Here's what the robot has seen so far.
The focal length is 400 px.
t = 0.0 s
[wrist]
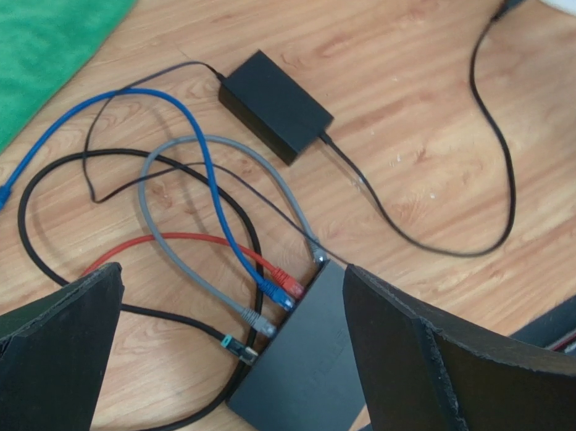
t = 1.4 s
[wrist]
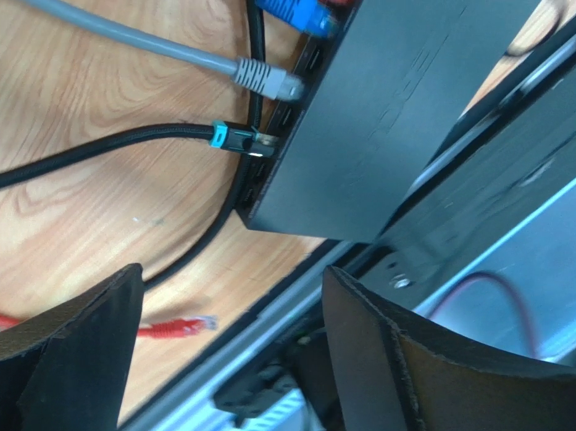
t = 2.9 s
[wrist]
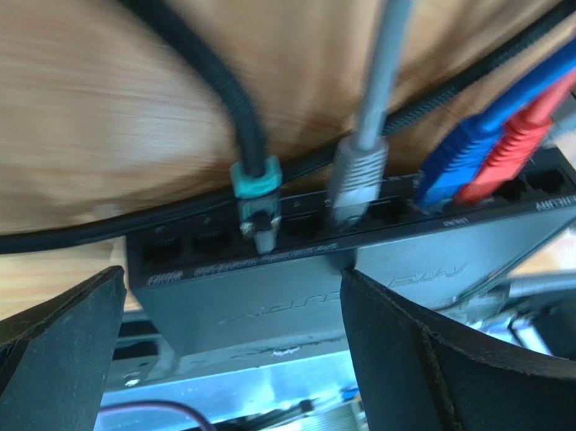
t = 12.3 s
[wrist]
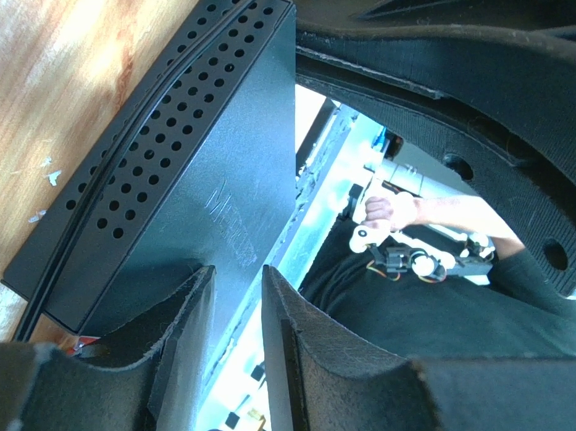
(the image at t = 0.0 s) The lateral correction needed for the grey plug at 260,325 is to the right.
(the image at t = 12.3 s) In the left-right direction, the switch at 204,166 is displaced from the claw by 0.7 cm left.
